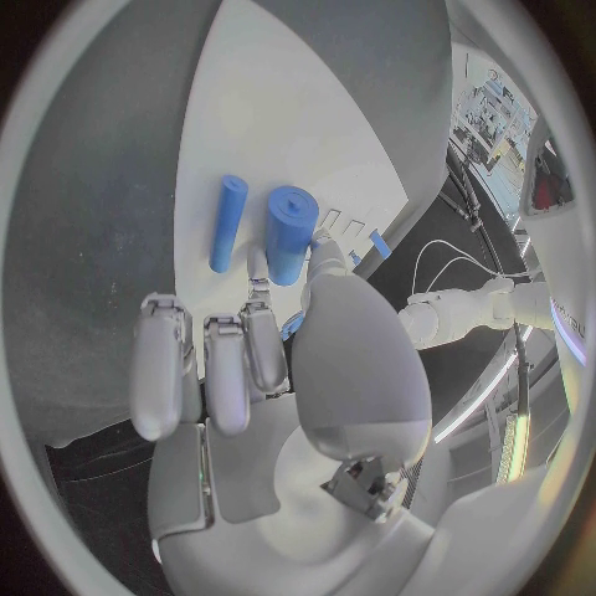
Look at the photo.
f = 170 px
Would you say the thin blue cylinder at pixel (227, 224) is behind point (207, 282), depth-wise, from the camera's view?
Nope
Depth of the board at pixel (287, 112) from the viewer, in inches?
About 2.7 inches
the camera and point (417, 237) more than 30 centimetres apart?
Yep
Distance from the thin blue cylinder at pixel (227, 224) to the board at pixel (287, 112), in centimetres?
About 5.9 centimetres
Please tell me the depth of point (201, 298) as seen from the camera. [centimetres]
About 13.9 centimetres
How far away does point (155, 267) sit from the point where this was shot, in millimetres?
About 89 millimetres
